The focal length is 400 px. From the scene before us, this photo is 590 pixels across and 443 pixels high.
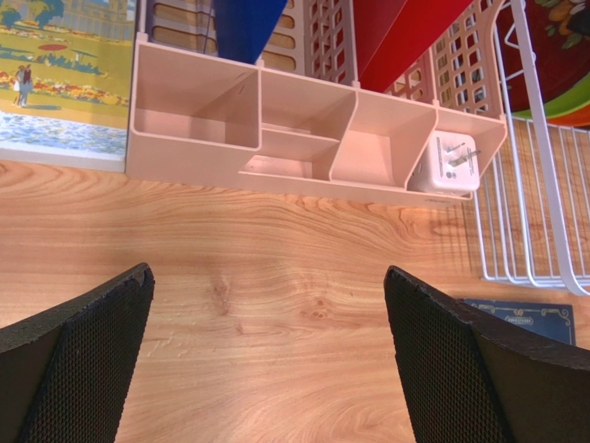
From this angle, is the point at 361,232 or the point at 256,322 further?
the point at 361,232

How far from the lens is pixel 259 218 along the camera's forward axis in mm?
352

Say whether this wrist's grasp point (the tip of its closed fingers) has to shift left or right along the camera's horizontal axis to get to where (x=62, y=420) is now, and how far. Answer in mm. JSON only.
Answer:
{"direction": "left", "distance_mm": 39}

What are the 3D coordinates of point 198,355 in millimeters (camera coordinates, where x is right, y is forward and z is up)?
(-76, 307, -105)

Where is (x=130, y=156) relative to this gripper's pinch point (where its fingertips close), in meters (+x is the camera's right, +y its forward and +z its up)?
(-0.103, 0.120, 0.065)

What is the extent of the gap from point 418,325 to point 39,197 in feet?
0.925

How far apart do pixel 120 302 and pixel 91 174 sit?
22.4 cm

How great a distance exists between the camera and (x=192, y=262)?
1.048ft

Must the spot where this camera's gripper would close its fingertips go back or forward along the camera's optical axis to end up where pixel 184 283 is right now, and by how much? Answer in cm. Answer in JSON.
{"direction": "forward", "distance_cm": 16.5}

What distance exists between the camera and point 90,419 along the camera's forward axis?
0.094 m

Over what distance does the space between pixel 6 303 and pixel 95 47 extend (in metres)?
0.199

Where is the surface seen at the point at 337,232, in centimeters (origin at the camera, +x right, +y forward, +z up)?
(4.0, 38.4, -1.0)

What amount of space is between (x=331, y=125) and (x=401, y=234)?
144 millimetres

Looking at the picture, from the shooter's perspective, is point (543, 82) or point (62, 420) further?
point (543, 82)

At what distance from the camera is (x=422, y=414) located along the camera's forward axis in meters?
0.113

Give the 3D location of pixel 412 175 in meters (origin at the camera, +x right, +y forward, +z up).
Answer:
(0.112, 0.390, 0.044)

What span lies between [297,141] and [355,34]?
0.098 meters

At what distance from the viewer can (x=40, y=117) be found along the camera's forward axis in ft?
0.888

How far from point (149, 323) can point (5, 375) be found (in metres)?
0.247

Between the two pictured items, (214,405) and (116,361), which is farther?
(214,405)

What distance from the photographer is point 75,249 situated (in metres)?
0.284

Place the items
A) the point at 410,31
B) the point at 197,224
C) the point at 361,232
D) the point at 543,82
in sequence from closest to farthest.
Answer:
the point at 410,31 < the point at 197,224 < the point at 361,232 < the point at 543,82

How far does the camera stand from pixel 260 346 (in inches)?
12.97

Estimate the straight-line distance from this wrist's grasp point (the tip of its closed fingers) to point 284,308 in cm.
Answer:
20.4

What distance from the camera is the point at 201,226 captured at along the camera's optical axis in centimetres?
32.9

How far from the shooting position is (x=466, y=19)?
0.430 meters

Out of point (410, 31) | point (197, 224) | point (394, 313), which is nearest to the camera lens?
point (394, 313)
